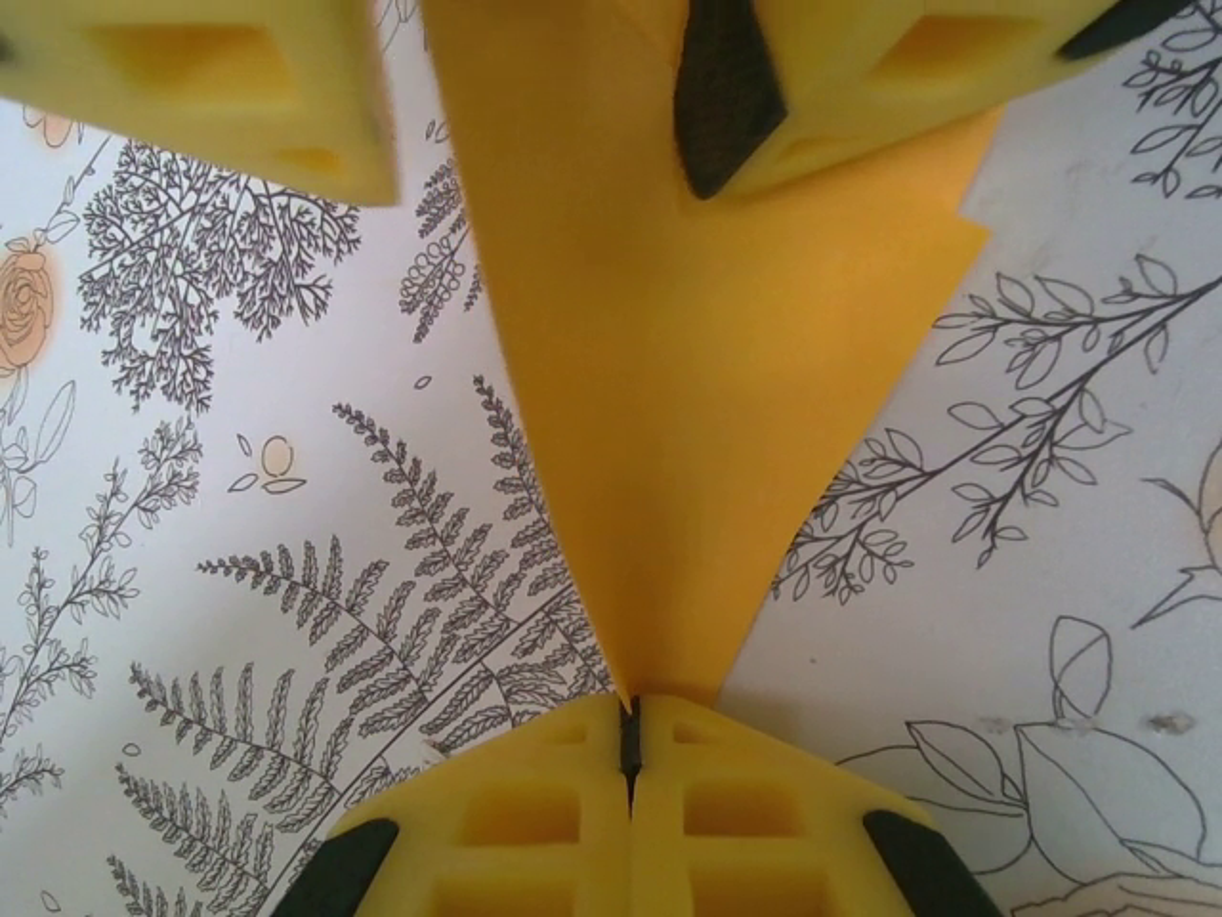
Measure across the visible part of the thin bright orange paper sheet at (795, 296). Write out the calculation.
Actual size ≈ 5.8 cm
Edges: (509, 364), (974, 254)
Size in pixels = √((974 − 509)² + (364 − 254)²) = 478 px
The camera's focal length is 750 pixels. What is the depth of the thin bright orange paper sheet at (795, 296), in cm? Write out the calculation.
Depth = focal length × actual size / size in pixels = 750 × 5.8 / 478 = 9.1 cm
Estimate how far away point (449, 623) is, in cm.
11.1
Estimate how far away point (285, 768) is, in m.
0.125
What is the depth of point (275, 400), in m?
0.129
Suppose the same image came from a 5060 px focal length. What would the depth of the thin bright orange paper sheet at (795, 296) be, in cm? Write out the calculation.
Depth = focal length × actual size / size in pixels = 5060 × 5.8 / 478 = 61.4 cm
